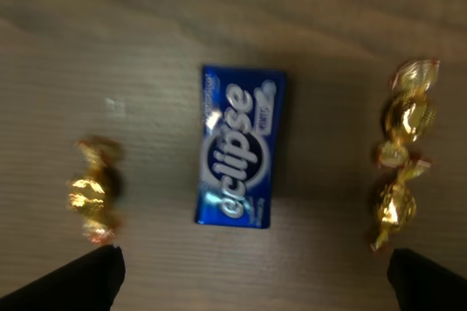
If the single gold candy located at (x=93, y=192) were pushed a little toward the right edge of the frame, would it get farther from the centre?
No
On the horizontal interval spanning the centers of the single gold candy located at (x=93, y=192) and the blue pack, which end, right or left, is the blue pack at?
Right
